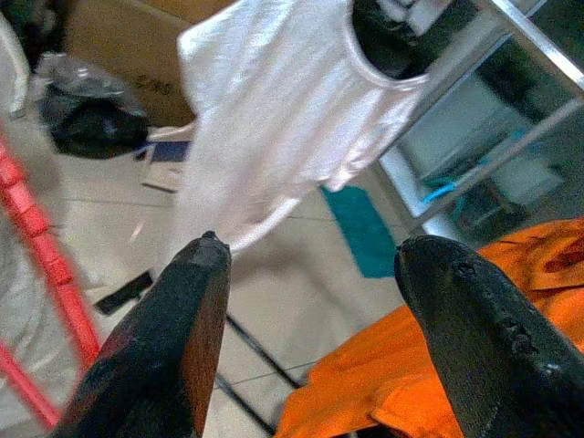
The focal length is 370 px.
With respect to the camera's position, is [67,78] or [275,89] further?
[67,78]

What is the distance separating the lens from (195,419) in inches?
2.68

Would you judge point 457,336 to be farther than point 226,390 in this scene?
No

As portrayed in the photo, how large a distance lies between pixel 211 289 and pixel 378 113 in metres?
0.57

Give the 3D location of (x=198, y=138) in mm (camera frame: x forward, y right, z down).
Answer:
(574, -141, -120)

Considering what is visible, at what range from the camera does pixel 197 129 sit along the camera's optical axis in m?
0.57

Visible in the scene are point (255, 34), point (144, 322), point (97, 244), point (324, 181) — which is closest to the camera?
point (144, 322)

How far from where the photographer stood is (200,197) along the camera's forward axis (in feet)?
2.23

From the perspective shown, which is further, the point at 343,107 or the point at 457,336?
the point at 343,107

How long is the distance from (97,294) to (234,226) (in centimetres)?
36.6

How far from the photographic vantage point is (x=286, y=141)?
2.004ft

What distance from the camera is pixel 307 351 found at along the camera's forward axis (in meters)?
0.98

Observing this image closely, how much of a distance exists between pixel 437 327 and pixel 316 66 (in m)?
0.50

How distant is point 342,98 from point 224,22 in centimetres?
20.1

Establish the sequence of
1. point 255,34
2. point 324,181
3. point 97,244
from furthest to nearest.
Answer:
point 97,244 > point 324,181 > point 255,34

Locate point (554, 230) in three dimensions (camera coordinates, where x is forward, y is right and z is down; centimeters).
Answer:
(54.1, 39.6, 2.2)

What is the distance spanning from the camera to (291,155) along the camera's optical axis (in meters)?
0.63

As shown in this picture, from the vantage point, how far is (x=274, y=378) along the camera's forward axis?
0.93 metres

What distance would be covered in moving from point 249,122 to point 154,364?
0.55 m

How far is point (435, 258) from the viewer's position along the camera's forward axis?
8.5cm

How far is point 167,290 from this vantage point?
70 millimetres

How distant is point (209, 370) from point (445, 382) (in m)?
0.05

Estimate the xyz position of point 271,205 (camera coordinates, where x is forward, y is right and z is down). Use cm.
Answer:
(70.4, -3.4, -1.8)
